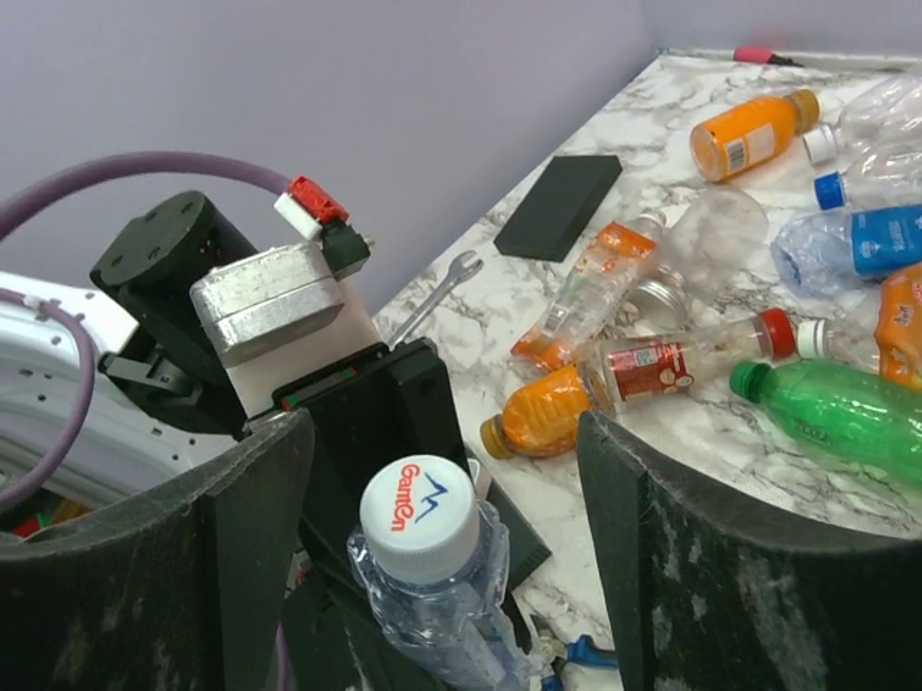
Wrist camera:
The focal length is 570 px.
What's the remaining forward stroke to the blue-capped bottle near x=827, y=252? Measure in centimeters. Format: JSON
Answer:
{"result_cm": 26.9}
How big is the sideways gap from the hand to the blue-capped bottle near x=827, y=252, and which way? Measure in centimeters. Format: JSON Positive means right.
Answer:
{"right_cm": 30.0}
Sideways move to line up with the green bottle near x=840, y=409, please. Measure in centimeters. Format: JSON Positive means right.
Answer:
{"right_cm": 25.0}
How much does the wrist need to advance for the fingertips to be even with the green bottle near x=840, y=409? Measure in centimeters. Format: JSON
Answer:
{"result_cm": 12.2}
